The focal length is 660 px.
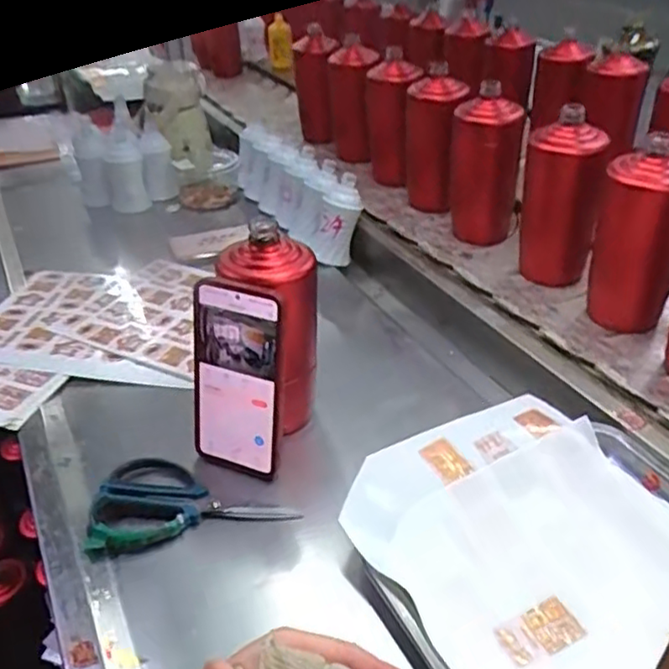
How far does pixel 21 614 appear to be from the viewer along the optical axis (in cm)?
95.6

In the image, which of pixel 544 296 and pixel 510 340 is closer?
pixel 510 340

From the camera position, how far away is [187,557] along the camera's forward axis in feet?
1.673

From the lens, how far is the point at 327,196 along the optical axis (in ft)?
3.032

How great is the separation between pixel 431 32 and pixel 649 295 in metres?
0.988

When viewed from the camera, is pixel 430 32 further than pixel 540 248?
Yes

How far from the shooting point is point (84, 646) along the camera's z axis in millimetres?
437

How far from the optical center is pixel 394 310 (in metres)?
0.819

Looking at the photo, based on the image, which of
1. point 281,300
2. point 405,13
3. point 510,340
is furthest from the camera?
point 405,13

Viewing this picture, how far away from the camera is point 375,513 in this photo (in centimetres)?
49.9

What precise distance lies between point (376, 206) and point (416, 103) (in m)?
0.168

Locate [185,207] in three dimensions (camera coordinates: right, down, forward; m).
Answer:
(-0.249, -0.213, 1.112)

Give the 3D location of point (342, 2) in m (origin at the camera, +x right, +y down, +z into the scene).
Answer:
(0.025, -1.004, 2.000)

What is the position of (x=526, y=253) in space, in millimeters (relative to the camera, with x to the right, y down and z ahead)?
(241, -101, 829)

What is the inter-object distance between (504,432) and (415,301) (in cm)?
28.6

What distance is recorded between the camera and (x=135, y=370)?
0.697 m

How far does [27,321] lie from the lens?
768 millimetres

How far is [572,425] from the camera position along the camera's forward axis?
0.577m

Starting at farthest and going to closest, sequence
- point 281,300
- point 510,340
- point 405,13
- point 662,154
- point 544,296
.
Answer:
point 405,13 > point 544,296 > point 510,340 > point 662,154 > point 281,300

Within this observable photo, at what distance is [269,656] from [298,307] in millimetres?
321

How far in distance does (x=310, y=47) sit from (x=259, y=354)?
0.903 m

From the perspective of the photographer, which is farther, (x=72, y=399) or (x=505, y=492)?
(x=72, y=399)

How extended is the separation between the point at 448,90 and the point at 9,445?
3.056 ft
